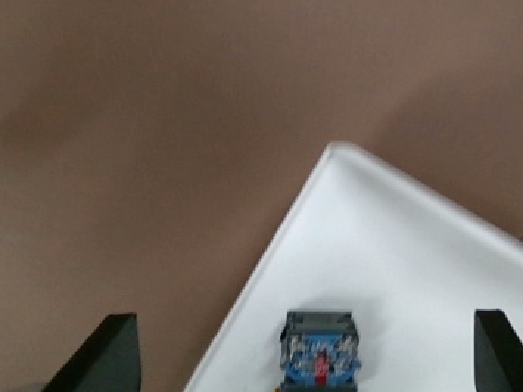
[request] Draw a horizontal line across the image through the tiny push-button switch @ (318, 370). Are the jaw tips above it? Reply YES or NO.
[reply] YES
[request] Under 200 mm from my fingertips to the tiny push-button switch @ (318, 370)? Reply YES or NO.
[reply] YES
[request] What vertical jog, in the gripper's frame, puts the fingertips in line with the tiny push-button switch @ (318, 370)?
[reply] 67 mm down
